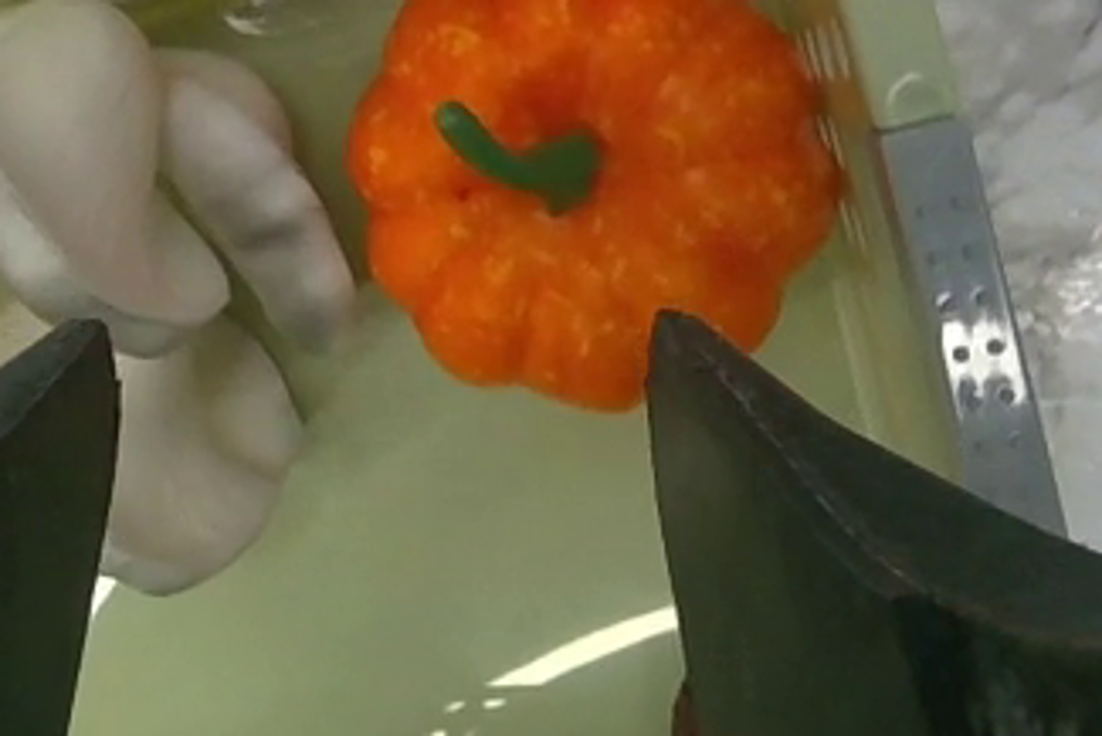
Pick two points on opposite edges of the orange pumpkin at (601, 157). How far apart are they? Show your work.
Real span: about 7.7 cm
Edge pixels: (370, 267), (802, 62)
Apparent span = sqrt((802 - 370)^2 + (267 - 62)^2) = 478 px
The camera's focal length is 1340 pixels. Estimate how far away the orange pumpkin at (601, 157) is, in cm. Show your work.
Distance from the camera = focal length * real span / apparent span = 1340 * 7.7 / 478 = 21.6 cm
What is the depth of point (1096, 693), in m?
0.049
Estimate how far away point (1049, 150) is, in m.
0.242
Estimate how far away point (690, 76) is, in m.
0.201
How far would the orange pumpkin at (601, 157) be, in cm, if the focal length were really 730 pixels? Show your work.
Distance from the camera = focal length * real span / apparent span = 730 * 7.7 / 478 = 11.8 cm
